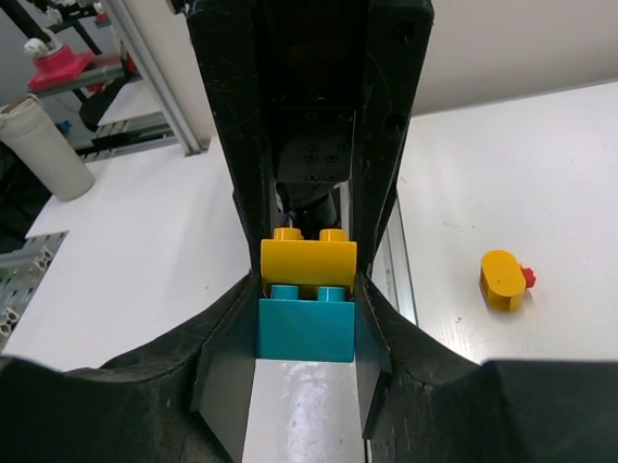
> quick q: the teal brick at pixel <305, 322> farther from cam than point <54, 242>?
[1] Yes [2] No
2
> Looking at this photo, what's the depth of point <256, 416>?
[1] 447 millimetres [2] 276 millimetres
1
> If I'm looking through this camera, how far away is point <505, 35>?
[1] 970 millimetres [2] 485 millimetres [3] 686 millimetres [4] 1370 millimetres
3
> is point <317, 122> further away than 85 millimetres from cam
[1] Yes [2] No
1
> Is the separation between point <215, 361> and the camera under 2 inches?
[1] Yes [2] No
2
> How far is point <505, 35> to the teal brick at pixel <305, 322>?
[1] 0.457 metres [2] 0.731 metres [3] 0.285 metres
2
